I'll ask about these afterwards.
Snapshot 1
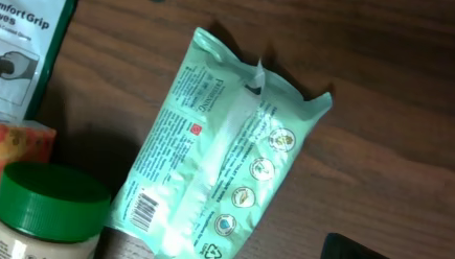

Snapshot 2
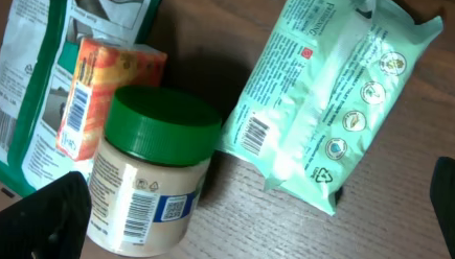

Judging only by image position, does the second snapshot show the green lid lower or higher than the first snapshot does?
higher
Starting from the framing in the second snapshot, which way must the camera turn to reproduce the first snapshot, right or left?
right
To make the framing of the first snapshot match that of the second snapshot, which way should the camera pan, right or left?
left
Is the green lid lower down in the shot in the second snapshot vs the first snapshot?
no
